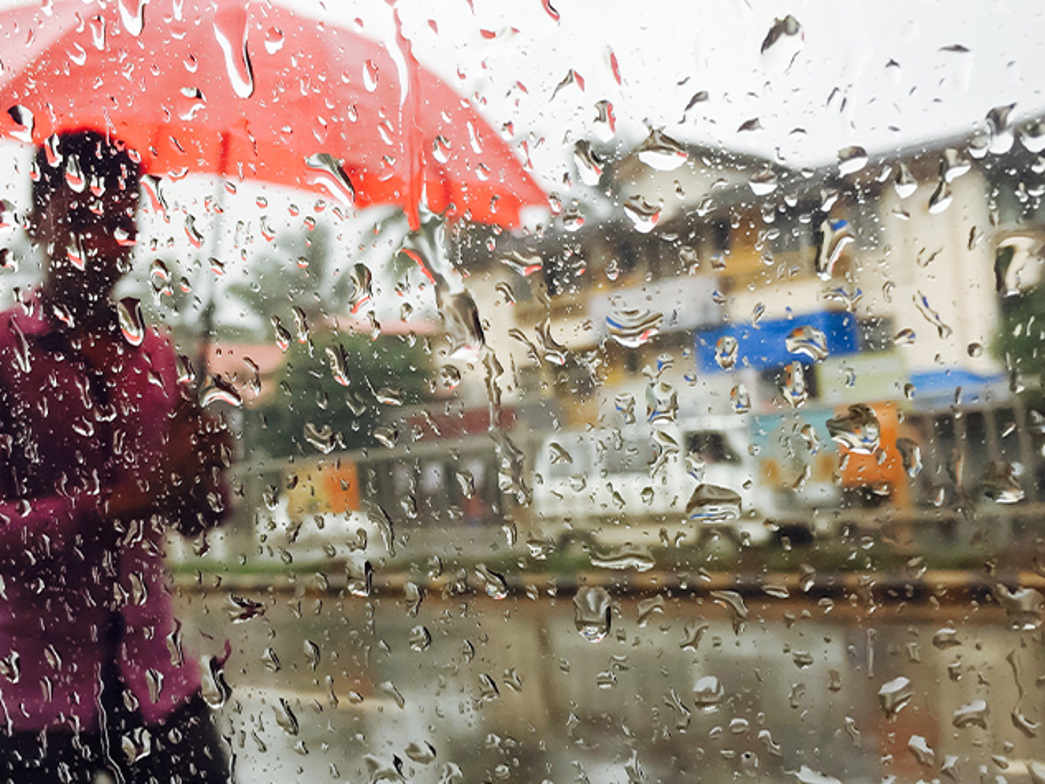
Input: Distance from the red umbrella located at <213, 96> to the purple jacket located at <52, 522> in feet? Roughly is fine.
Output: 2
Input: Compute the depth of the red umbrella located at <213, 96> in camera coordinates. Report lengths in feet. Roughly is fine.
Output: 5
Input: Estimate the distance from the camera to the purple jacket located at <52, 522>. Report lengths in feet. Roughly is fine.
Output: 5
